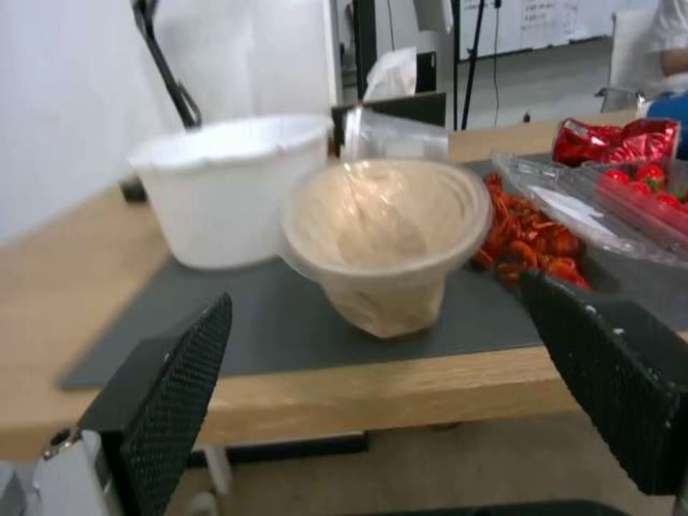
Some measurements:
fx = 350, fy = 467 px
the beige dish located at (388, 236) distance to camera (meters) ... 0.313
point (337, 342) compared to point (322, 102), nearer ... point (337, 342)
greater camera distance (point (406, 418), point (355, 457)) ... point (355, 457)
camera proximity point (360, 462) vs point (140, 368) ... point (140, 368)
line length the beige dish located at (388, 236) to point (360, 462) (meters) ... 0.919
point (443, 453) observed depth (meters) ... 1.081
